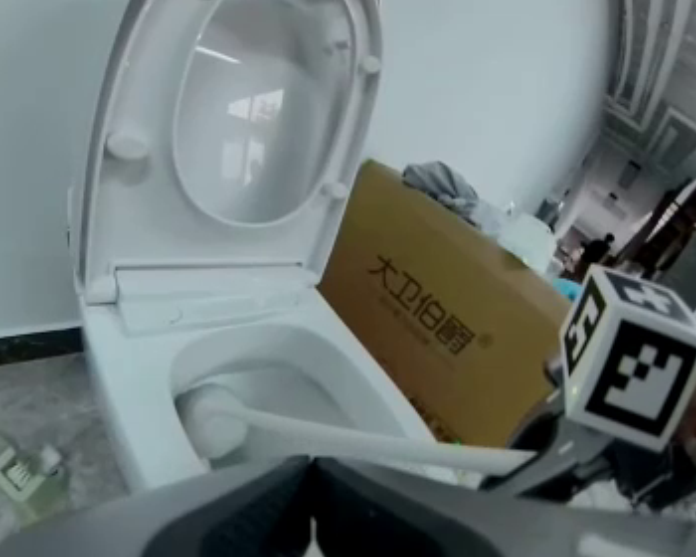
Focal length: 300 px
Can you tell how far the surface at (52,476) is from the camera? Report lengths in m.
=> 0.326 metres
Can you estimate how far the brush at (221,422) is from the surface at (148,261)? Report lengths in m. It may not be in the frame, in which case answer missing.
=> 0.228 metres
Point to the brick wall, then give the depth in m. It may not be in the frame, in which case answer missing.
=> missing
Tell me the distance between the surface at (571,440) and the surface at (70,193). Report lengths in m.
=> 0.597 metres
